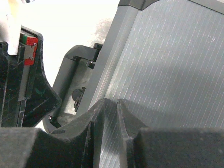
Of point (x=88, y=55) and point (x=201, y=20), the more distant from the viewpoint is point (x=88, y=55).
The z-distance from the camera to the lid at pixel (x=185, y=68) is 15.0 centimeters.
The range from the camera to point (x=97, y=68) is 15.9 centimeters.
